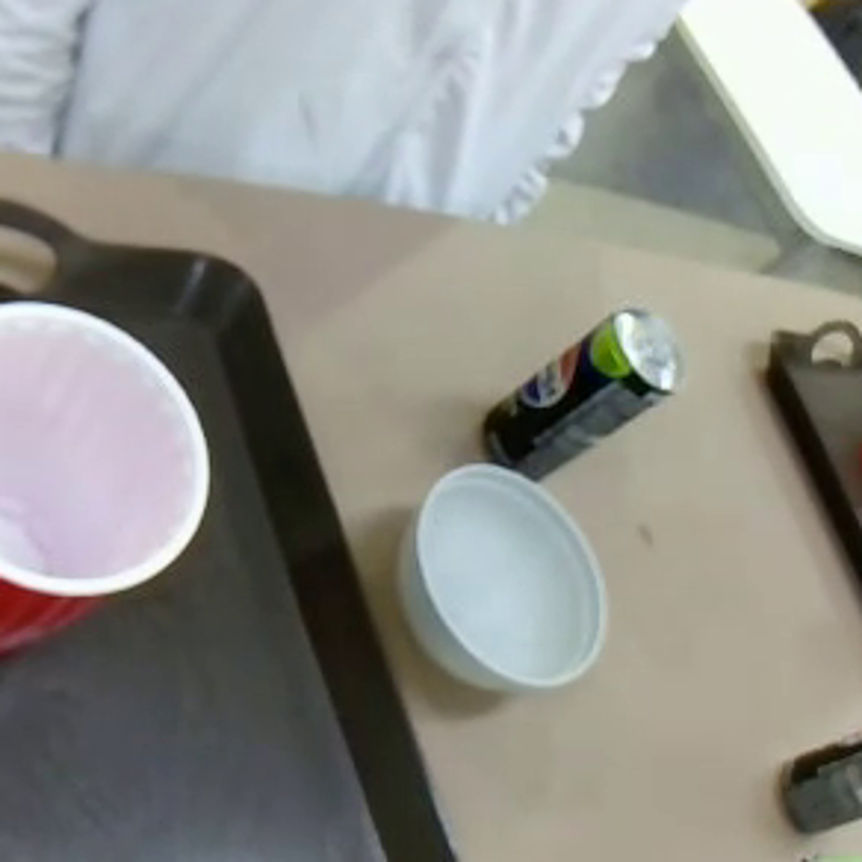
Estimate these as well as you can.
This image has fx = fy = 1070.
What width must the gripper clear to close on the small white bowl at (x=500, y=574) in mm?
108
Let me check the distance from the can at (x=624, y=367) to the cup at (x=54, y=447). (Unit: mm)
282
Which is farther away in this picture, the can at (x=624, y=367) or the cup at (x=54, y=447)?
can
